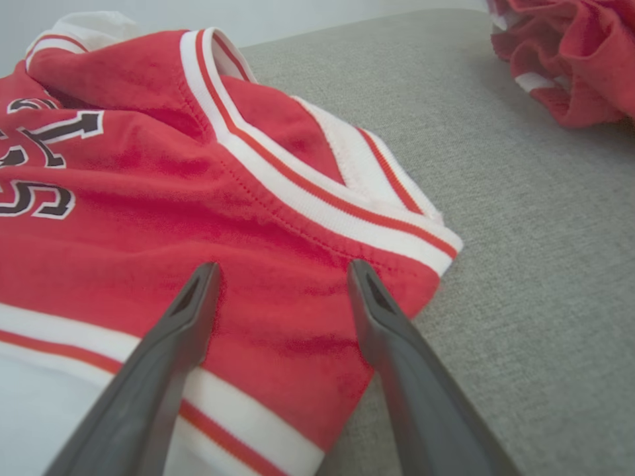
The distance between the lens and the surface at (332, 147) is 0.133 meters.
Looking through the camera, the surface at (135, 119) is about 0.148 meters away.
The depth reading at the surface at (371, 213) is 0.120 meters.
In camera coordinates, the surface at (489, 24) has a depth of 0.306 meters.
